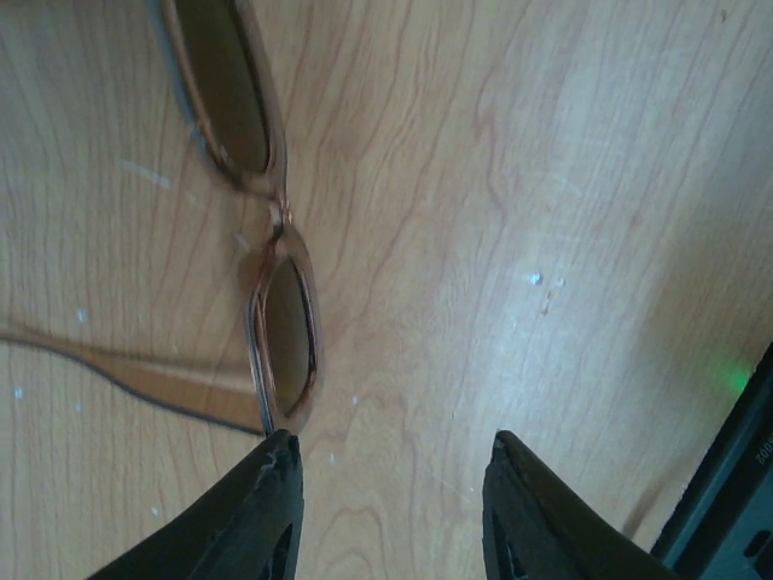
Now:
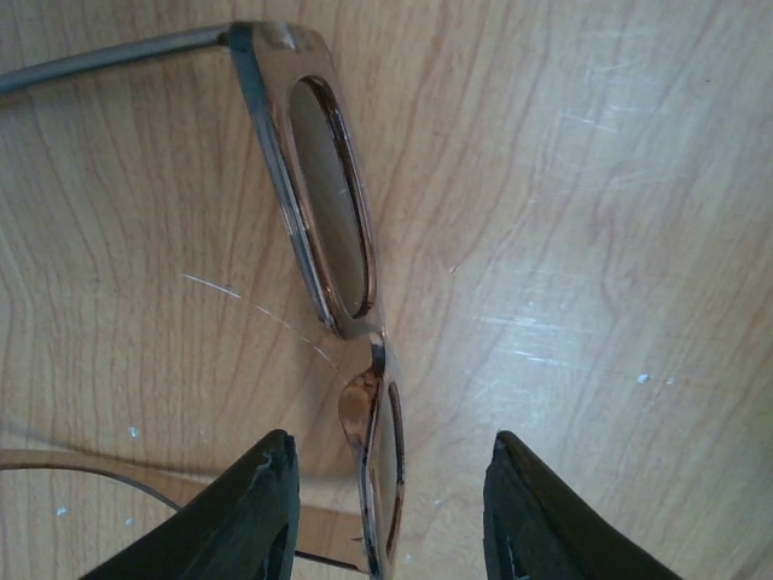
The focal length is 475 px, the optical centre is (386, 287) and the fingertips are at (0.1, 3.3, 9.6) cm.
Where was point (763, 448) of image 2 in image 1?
[656, 356]
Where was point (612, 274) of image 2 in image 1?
[497, 173]
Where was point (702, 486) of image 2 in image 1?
[602, 394]
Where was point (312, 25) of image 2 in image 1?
out of view
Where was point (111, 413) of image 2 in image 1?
[61, 296]
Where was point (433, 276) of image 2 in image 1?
[336, 170]
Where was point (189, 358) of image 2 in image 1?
[127, 244]
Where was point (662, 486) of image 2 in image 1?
[564, 393]
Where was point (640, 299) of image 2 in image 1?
[525, 198]
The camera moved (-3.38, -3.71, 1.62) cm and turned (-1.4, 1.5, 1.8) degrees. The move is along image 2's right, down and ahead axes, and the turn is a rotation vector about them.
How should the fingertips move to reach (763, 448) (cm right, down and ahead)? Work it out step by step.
In image 1: (656, 356)
Lens distortion: small
Without the rotation = (656, 356) rotated by (1.4, -1.5, -1.8) degrees = (641, 335)
Parallax in x = 641 − 763 = -122 px
Pixels from centre = 641 − 386 = 255 px
Depth = (focal length × move right − pixels from centre × move ahead) / parallax = (475 × (-3.38) − 255 × 1.62) / (-122) = (-1605.5 − 413.1) / (-122) = -2018.6 / (-122) = 16.5 cm
Right of the camera ≈ 13.3 cm
Down from the camera ≈ 5.7 cm
Offset = (right, down, depth) − fingertips = (13.3, 5.7, 16.5) − (0.1, 3.3, 9.6) = (13.2, 2.4, 6.9) cm
Between the fingers? no
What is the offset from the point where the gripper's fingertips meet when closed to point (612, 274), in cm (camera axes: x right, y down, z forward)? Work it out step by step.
In image 1: (497, 173)
Lens distortion: small
Without the rotation = (497, 173) rotated by (1.4, -1.5, -1.8) degrees = (481, 158)
Parallax in x = 481 − 612 = -131 px
Pixels from centre = 481 − 386 = 95 px
Depth = (focal length × move right − pixels from centre × move ahead) / parallax = (475 × (-3.38) − 95 × 1.62) / (-131) = (-1605.5 − 153.9) / (-131) = -1759.4 / (-131) = 13.4 cm
Right of the camera = (x − centre x) × depth / focal length = (612 − 386) × 13.4 / 475 = 6.4 cm
Down from the camera = (y − centre y) × depth / focal length = (274 − 287) × 13.4 / 475 = -0.4 cm
Offset = (right, down, depth) − fingertips = (6.4, -0.4, 13.4) − (0.1, 3.3, 9.6) = (6.3, -3.7, 3.8) cm
Between the fingers? no
